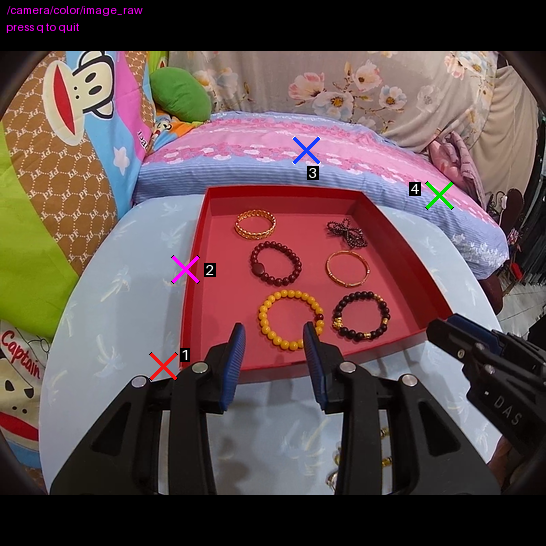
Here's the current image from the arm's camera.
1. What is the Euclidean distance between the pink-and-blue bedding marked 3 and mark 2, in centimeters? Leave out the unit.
44.5
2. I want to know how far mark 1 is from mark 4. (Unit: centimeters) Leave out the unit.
72.7
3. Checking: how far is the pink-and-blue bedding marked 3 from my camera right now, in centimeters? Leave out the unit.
47.6
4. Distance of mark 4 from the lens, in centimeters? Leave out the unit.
44.5
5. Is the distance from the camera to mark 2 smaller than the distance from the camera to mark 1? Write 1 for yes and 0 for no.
0
